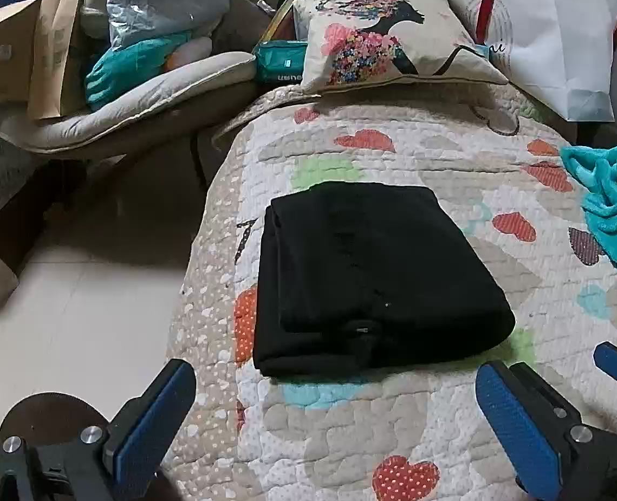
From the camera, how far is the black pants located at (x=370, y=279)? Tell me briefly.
Roughly 22.1 centimetres from the viewpoint.
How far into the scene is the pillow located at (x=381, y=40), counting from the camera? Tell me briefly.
Estimated at 48.1 centimetres.
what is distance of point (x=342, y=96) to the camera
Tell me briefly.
55.4 centimetres from the camera.
